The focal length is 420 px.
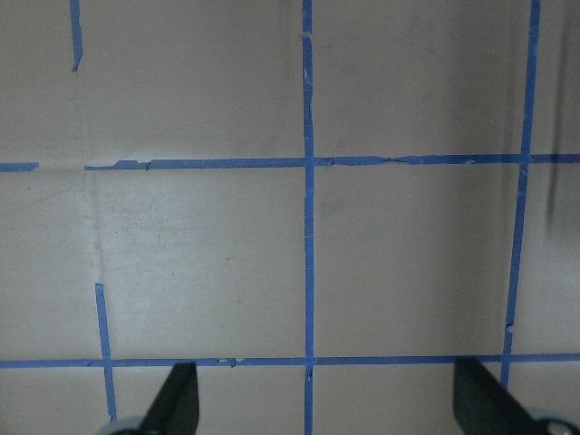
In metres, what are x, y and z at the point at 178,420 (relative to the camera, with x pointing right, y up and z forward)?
(-0.033, -0.059, 0.122)

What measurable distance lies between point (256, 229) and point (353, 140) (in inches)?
5.81

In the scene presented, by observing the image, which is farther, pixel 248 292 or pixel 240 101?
pixel 248 292

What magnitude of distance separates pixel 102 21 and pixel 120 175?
6.39 inches

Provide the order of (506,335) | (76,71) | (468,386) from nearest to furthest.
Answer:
1. (468,386)
2. (76,71)
3. (506,335)

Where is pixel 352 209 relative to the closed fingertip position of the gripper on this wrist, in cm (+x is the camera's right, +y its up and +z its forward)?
(5.7, 6.6, 31.8)

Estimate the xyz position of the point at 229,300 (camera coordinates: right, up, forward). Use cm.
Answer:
(-7.4, -9.8, 49.9)

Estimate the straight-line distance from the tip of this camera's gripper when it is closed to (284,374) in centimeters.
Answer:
38.2

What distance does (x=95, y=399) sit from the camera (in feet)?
1.719

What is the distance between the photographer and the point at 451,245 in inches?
19.12

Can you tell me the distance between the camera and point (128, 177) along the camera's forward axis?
472 millimetres

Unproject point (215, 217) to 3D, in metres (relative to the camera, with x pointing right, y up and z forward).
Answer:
(-0.087, 0.001, 0.481)

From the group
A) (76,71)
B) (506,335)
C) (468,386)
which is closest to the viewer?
(468,386)

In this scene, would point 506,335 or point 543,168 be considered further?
point 506,335

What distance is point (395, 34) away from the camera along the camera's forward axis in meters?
0.443

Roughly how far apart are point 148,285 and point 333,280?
0.717 feet

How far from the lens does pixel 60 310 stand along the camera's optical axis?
50.2 cm

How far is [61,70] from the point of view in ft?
1.479

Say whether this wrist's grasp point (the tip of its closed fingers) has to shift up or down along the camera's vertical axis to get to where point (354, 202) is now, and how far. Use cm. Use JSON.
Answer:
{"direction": "up", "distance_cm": 7.5}

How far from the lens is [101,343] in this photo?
510mm

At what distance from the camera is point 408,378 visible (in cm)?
51.7

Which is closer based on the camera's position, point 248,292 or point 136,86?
point 136,86

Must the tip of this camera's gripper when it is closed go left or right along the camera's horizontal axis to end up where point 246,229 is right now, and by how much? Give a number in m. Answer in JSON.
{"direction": "left", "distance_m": 0.063}

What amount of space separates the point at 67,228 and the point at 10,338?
0.527ft

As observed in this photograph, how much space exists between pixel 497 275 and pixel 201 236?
34.7cm

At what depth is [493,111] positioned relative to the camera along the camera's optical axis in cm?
45.8

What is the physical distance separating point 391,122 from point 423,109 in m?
0.037
